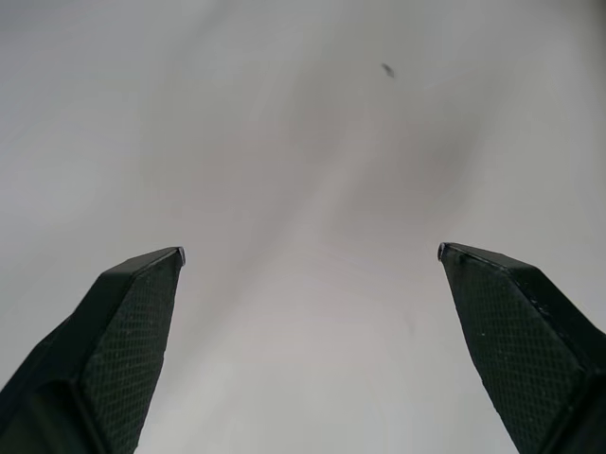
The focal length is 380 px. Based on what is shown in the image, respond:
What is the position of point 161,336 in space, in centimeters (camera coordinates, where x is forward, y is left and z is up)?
(8.5, 3.1, -2.5)

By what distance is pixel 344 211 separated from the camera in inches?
6.12

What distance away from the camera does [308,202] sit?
156 millimetres

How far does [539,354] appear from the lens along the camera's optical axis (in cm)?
6.3

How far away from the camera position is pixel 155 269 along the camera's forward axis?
8.3 centimetres

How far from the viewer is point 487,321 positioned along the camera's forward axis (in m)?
0.080

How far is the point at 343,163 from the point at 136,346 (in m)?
0.115

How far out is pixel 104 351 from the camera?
61mm

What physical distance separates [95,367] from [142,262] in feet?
0.092

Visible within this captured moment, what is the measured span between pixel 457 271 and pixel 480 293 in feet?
0.041

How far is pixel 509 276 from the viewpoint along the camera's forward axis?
0.239ft

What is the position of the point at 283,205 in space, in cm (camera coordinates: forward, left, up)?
(15.5, 0.6, 0.9)

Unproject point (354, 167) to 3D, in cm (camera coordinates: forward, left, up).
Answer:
(16.2, -2.4, 2.5)

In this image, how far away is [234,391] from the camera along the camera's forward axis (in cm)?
12.3

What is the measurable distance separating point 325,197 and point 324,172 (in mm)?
11

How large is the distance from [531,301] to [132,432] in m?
0.077

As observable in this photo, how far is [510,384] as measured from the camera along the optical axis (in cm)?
7.1
